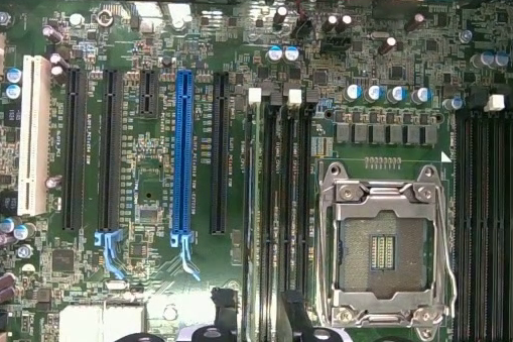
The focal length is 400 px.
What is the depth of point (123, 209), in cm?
22.5
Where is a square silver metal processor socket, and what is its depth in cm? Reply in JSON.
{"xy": [353, 200], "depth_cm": 22.8}
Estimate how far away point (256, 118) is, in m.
0.210
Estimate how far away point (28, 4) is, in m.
0.226
